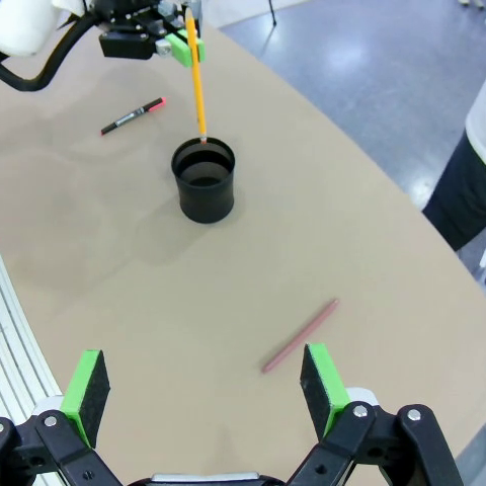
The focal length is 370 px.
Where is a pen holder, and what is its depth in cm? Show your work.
Pixel: (201, 166)
Endpoints: (203, 144), (203, 223)
Size in the image = 223 - 144 = 79 px
Real size: about 11.3 cm
Distance from the camera = focal length * real size / size in the image = 370 * 11.3 / 79 = 52.9 cm
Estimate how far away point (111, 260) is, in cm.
52.5
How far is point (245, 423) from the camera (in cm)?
42.6
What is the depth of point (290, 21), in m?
2.218
